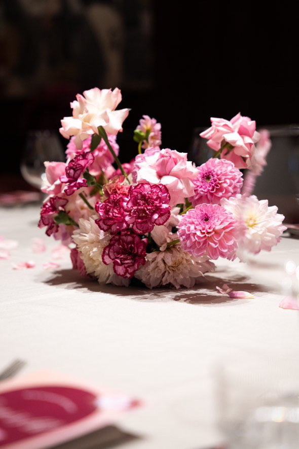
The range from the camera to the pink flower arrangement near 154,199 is 1.24 m.
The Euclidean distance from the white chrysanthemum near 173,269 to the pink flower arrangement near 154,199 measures 0.10 m.
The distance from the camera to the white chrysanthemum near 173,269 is 1.28 m.
